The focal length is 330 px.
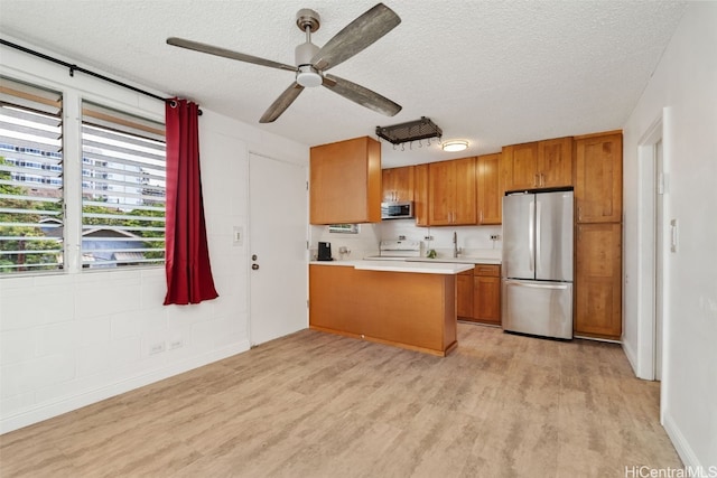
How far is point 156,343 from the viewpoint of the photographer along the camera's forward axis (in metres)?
2.87

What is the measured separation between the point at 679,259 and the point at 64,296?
13.0 feet

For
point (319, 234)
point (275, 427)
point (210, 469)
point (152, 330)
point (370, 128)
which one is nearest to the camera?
point (210, 469)

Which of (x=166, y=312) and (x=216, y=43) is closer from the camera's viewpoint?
(x=216, y=43)

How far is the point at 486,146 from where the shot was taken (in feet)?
14.8

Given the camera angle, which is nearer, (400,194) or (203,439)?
(203,439)

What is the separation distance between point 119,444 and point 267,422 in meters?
0.85

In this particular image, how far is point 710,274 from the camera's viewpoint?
1530 mm

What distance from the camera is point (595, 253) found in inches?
155

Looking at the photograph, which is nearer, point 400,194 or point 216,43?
point 216,43

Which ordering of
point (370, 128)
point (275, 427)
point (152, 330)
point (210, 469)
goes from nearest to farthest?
point (210, 469), point (275, 427), point (152, 330), point (370, 128)

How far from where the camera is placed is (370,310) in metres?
4.02

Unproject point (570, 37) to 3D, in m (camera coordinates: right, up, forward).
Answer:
(1.34, 1.27, 2.08)

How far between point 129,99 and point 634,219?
4.67 metres

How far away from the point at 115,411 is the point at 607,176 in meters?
5.28

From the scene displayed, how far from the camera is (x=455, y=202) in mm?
5172

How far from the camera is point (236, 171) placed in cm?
358

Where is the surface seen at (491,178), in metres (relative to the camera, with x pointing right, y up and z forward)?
(1.95, 0.89, 4.85)

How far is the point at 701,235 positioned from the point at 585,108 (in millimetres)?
2060

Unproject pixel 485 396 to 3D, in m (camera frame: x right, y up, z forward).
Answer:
(0.99, -1.22, 2.57)

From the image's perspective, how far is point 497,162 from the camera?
481 cm

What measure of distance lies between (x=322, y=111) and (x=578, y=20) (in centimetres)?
215

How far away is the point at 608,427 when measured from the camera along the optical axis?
2133 millimetres
